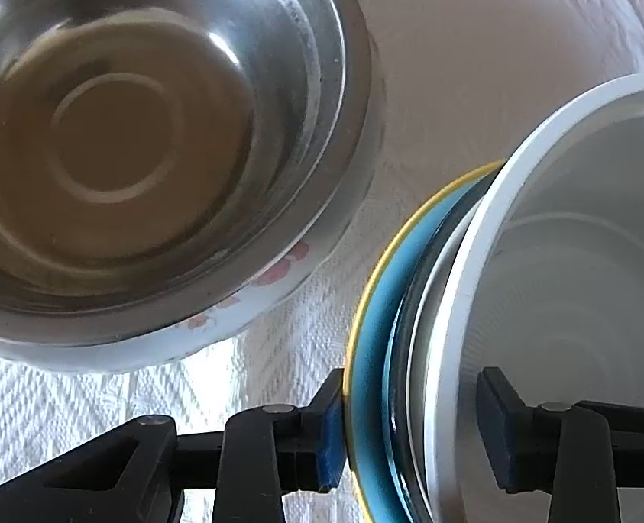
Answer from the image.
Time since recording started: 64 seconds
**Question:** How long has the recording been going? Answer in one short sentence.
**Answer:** The recording has been going for 64 seconds.

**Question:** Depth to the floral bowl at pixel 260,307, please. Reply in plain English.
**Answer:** From the viewpoint of this photo, the floral bowl at pixel 260,307 is 160 mm away.

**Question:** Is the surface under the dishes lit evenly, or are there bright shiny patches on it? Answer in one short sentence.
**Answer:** There are bright shiny patches on the surface.

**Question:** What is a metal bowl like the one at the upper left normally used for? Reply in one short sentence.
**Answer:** It is normally used for mixing or holding food.

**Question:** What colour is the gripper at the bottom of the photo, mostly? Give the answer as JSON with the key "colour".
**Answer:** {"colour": "black"}

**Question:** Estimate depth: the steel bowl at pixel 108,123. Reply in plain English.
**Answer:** Looking through the camera, the steel bowl at pixel 108,123 is about 205 mm away.

